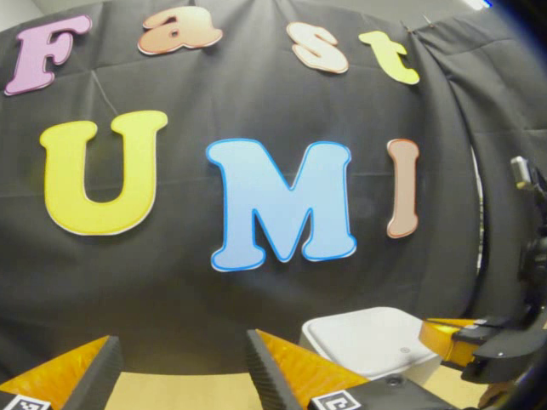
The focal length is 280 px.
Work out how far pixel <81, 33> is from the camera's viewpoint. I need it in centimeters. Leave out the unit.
56.9
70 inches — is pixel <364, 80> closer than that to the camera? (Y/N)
Y
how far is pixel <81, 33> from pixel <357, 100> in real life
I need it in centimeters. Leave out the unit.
94.2
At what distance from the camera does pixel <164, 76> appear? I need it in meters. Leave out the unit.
0.644
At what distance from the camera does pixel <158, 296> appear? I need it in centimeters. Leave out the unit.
57.8
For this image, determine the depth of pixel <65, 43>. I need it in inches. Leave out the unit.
21.7
